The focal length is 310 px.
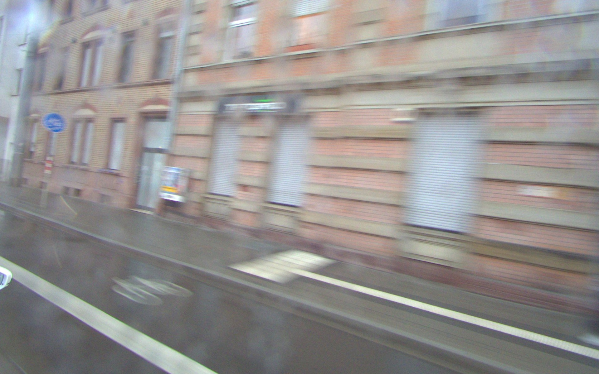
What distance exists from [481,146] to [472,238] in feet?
5.52

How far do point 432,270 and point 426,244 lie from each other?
0.50m

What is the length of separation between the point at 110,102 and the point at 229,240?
861cm

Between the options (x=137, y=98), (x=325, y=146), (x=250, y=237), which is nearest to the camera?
(x=325, y=146)

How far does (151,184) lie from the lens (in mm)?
11233

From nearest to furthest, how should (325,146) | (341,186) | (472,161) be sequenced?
(472,161) → (341,186) → (325,146)

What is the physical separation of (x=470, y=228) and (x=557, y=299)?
1.64m

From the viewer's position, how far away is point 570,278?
5.08m

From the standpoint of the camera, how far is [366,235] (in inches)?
267

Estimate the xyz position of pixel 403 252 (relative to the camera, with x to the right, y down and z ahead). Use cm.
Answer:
(217, 117, 651)

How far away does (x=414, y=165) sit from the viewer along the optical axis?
6.63m

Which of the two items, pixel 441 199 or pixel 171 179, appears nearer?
pixel 441 199

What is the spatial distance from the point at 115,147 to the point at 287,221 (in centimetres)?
859

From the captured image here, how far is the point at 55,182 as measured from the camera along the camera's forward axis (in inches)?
551

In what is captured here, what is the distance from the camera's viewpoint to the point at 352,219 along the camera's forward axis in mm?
6899

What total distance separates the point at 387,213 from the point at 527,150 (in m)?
2.69

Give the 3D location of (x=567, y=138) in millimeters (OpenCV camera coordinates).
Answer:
(4479, -925, 5161)

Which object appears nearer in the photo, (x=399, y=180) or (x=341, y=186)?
(x=399, y=180)

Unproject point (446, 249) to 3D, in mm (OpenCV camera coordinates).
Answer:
(2885, 1033, 6085)

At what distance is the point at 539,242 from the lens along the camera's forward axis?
5.30 m

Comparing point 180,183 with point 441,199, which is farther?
point 180,183

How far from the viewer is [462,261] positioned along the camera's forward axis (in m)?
5.96

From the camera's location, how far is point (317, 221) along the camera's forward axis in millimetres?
7457
